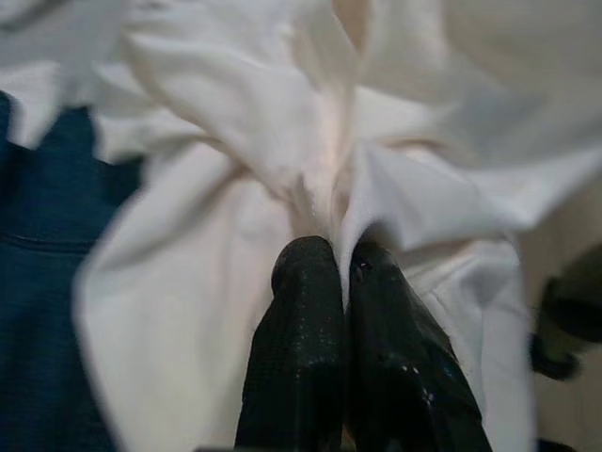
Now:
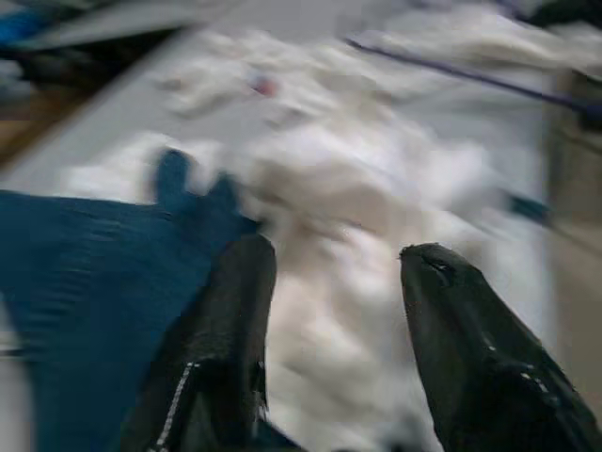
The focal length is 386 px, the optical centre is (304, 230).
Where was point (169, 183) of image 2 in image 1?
out of view
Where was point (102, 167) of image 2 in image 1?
out of view
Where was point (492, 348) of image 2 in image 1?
on the gripper
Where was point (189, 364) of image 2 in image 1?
on the gripper
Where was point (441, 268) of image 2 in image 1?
on the gripper
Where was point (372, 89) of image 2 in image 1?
out of view
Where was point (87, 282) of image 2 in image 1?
out of view
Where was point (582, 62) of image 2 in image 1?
out of view
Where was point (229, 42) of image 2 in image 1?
out of view
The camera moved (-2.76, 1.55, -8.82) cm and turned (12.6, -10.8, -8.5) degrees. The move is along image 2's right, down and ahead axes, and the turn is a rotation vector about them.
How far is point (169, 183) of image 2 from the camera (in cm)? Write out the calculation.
In image 1: out of view, so can't triangulate
Estimated depth: about 32.4 cm
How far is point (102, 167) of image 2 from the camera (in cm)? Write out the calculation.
In image 1: out of view, so can't triangulate
Estimated depth: about 44.9 cm
